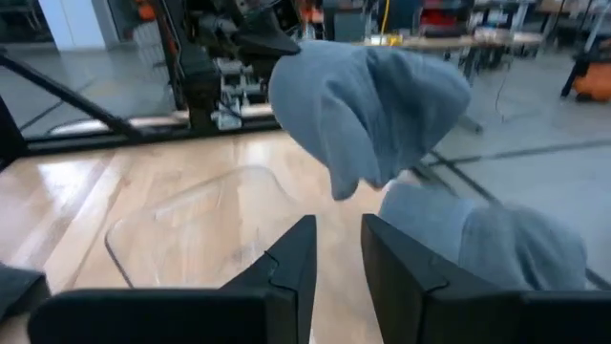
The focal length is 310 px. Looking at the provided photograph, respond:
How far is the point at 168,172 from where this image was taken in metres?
0.563

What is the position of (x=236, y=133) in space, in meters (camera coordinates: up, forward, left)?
(0.094, 0.696, 0.157)

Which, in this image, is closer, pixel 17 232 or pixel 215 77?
pixel 17 232

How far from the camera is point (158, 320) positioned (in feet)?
0.114

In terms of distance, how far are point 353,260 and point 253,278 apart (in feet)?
1.087

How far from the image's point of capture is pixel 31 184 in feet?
1.751

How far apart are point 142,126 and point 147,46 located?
7.905ft

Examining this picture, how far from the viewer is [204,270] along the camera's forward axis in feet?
1.200

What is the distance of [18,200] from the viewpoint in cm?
49.2

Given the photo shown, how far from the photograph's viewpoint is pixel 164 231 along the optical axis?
0.426 metres

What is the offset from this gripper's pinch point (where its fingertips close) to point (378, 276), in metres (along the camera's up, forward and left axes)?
(-0.009, -0.025, -0.009)

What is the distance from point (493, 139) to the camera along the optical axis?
2830 mm

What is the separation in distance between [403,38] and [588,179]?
5.756 feet

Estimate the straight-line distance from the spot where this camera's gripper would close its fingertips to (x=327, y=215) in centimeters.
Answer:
34.5

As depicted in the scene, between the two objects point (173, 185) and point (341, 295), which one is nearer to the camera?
point (341, 295)

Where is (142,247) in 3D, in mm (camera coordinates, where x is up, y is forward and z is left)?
(-94, 401, 214)

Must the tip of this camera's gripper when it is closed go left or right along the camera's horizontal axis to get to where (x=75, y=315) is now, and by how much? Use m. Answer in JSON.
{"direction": "left", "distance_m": 0.037}

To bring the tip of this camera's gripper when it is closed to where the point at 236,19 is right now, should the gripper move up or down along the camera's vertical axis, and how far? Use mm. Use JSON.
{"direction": "up", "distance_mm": 202}

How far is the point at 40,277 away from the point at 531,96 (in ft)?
15.791

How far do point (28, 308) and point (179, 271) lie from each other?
148 millimetres

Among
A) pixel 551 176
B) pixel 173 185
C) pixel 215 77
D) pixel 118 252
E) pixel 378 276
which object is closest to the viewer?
pixel 378 276

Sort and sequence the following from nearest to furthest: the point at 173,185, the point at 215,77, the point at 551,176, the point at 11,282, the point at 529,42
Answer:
the point at 11,282 < the point at 173,185 < the point at 215,77 < the point at 551,176 < the point at 529,42

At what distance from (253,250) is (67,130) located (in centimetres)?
58.5

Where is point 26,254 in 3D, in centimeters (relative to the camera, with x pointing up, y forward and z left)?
(-10.1, 39.0, 35.8)

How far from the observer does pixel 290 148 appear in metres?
0.640

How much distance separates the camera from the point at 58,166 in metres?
0.586

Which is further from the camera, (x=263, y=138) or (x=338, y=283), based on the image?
(x=263, y=138)
